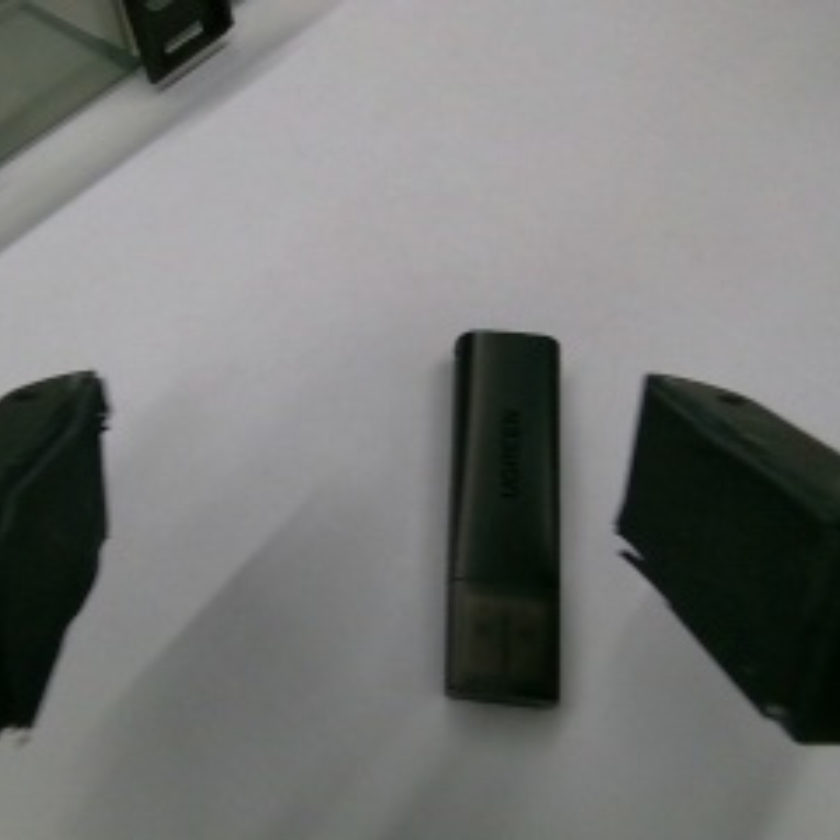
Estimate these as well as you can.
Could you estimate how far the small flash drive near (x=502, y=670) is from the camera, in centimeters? 10.9cm
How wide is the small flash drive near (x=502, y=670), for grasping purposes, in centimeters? 1.6cm
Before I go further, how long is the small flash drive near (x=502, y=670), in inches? 2.4in
